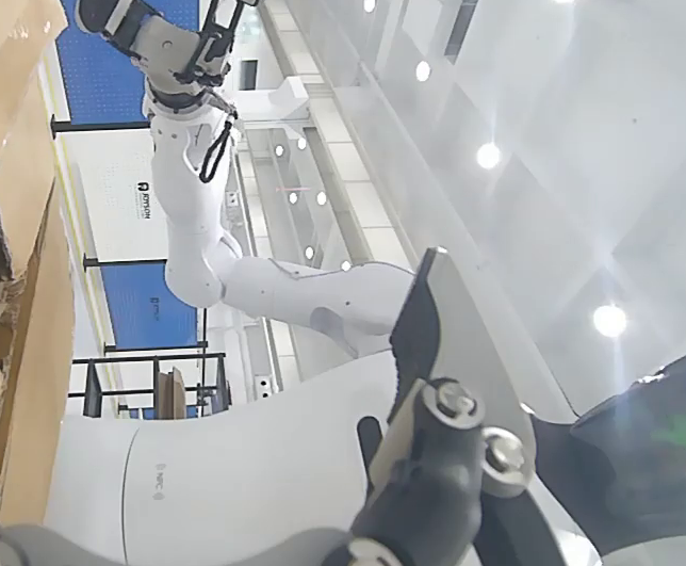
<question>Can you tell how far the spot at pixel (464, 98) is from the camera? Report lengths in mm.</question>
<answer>The camera is 5711 millimetres from the spot at pixel (464, 98).</answer>
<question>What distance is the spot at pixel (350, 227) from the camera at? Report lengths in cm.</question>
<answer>Maybe 637 centimetres.</answer>
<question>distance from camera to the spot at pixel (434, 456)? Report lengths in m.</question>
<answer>Around 0.08 metres.</answer>
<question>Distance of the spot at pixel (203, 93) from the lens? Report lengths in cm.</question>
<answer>I'd estimate 48 centimetres.</answer>
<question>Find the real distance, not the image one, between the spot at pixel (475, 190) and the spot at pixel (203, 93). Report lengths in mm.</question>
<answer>Straight line: 5567 millimetres.</answer>
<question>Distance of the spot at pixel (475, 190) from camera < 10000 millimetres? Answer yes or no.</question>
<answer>yes</answer>
